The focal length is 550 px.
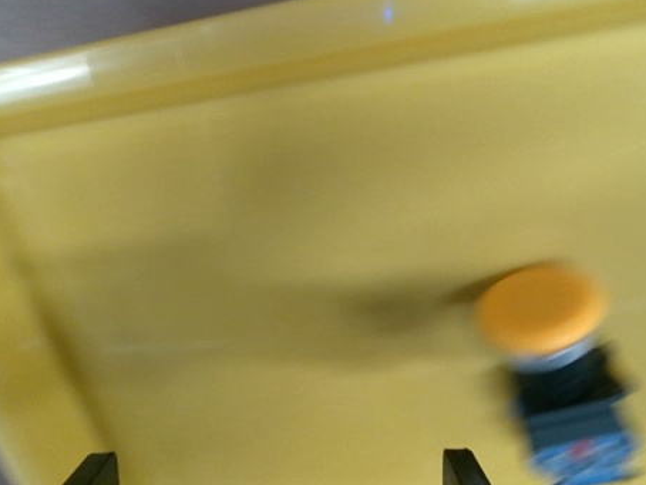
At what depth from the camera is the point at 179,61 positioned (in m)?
0.152

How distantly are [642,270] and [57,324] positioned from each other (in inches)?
9.01

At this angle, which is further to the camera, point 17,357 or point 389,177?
point 17,357

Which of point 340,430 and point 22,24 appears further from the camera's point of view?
point 340,430

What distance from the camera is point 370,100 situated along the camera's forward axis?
0.578ft

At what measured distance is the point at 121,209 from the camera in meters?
0.204

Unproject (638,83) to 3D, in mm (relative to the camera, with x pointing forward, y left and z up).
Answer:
(164, -93, 47)

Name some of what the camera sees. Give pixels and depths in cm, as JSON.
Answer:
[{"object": "yellow tray", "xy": [288, 201], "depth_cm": 19.5}, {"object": "yellow button", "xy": [552, 350], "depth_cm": 17.4}]

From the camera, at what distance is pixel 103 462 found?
13.8cm

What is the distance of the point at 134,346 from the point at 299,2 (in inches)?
6.20

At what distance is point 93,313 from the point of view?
0.228m

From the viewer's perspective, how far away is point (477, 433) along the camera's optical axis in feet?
0.755

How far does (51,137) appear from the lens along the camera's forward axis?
0.639 feet

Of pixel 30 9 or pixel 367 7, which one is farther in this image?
pixel 30 9

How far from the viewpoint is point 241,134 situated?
0.186 m

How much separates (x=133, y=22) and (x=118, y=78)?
0.029 meters

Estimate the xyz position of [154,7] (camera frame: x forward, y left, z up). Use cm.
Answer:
(17.1, 5.2, 7.2)

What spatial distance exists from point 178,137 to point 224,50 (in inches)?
1.90
